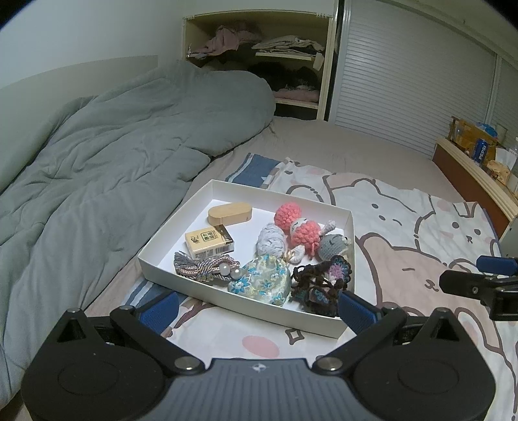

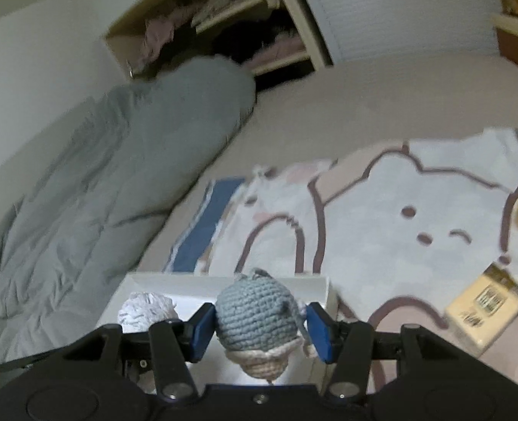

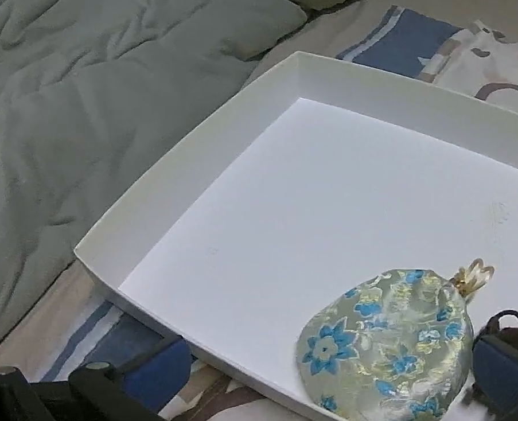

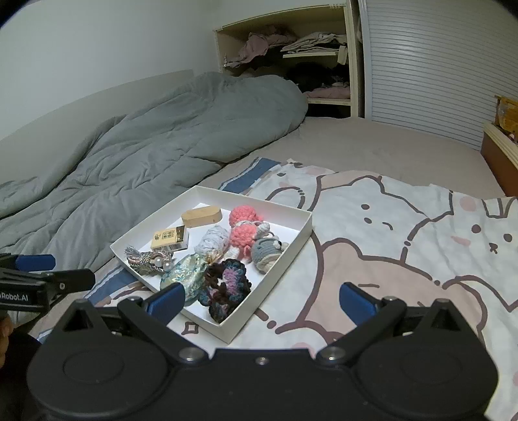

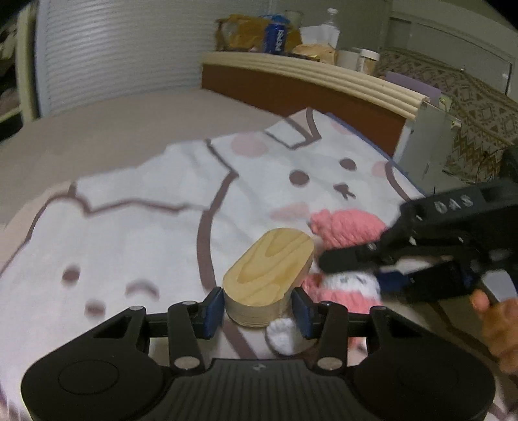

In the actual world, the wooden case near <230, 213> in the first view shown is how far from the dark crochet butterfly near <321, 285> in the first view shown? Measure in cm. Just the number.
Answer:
23.8
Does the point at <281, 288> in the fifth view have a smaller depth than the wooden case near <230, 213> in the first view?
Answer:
yep
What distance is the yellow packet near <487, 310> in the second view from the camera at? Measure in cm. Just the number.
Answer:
16.8
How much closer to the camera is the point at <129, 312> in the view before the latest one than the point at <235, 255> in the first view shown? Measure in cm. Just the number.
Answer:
34.4
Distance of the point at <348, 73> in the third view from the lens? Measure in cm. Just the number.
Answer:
36.6
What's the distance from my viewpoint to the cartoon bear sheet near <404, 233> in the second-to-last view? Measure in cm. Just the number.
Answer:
41.1
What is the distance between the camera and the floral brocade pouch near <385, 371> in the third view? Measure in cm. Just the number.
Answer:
18.9
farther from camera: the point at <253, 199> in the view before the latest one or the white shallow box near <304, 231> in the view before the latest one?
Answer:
point at <253, 199> in the view before the latest one
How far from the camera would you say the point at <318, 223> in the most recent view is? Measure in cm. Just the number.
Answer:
18.9
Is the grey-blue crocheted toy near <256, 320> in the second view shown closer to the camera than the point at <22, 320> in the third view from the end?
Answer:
yep
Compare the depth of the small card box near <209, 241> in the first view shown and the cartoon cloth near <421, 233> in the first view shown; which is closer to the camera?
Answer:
small card box
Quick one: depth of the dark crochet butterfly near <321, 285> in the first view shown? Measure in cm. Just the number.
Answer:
31.3
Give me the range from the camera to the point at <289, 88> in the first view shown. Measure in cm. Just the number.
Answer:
117.5
